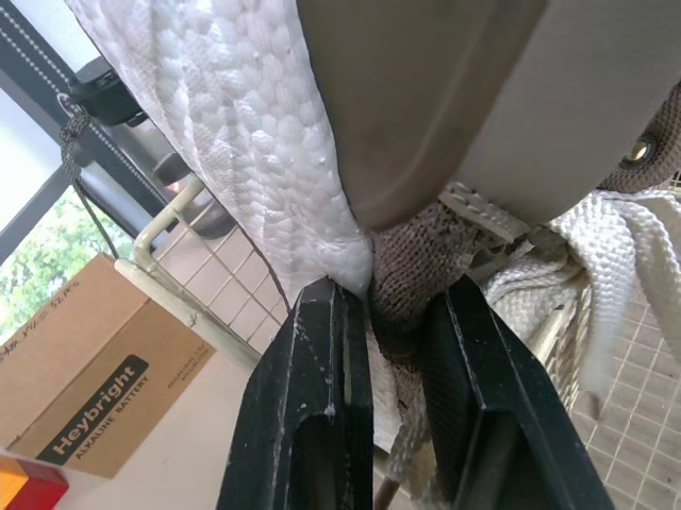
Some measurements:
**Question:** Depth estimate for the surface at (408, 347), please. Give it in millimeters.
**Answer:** ~83 millimeters.

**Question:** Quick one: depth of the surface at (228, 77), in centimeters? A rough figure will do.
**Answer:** ~6 centimeters.

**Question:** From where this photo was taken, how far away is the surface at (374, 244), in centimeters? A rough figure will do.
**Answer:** ~7 centimeters.

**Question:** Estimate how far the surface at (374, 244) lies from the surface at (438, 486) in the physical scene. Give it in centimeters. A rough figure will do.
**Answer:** ~4 centimeters.

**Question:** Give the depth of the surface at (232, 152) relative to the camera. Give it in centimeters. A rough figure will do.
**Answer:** ~7 centimeters.

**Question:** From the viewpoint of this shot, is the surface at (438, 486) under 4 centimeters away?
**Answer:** No.

